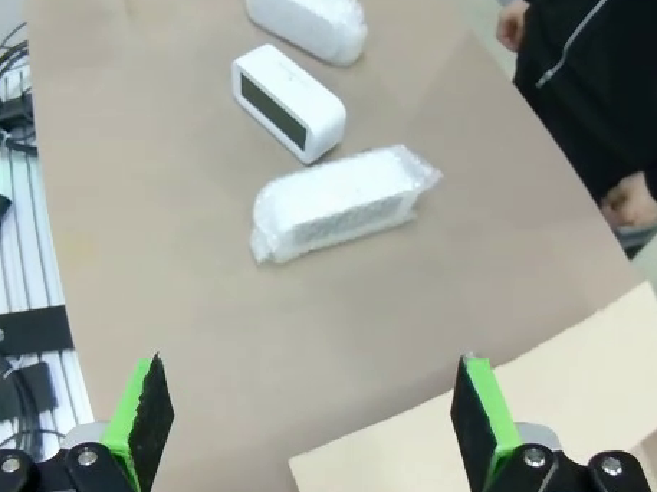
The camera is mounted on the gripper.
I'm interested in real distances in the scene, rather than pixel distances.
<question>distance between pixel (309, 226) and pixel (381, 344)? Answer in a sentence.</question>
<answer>Going straight from pixel (309, 226) to pixel (381, 344) covers 13.3 cm.</answer>
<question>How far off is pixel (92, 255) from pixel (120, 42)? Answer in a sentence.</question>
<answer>The real-world distance between pixel (120, 42) and pixel (92, 255) is approximately 31.3 cm.</answer>
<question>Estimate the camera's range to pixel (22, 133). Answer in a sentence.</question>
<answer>The distance between the lens and pixel (22, 133) is 70.8 cm.</answer>
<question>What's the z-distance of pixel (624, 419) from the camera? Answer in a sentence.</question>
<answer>Pixel (624, 419) is at a depth of 36.5 cm.</answer>
